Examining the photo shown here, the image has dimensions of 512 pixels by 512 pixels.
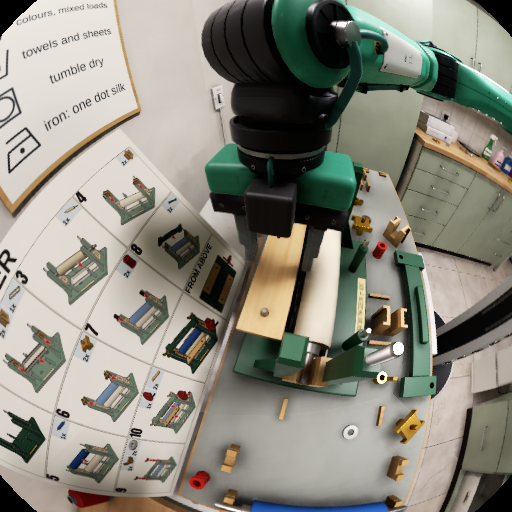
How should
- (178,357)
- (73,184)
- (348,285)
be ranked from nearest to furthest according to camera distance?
(73,184), (178,357), (348,285)

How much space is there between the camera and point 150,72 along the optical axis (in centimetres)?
27.5

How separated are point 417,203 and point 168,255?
147.9cm

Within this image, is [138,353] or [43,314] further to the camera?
[138,353]

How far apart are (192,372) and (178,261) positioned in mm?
147

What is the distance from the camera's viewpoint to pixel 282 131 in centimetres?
9.3

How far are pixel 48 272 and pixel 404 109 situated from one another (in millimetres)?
1428

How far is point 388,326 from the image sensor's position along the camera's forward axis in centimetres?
22.5

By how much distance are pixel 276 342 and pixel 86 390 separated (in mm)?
238

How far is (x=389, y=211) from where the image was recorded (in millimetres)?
416

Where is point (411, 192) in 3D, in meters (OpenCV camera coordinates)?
(1.001, -0.409, 0.994)

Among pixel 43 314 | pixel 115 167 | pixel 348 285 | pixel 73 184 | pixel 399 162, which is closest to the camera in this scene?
pixel 43 314

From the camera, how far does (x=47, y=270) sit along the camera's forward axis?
0.115 m

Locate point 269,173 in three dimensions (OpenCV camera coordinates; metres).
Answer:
(0.008, -0.049, 0.113)

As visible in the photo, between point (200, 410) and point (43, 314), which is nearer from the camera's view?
point (43, 314)

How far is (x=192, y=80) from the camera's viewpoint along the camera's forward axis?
1.369 ft

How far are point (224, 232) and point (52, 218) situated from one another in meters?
0.325

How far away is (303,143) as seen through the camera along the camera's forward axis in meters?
0.099

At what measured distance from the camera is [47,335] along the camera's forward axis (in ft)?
0.336

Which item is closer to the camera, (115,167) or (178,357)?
(115,167)

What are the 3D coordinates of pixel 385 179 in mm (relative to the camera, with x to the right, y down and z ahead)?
(397, -235, 505)

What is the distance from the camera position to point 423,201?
1000 millimetres

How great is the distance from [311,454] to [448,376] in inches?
41.32
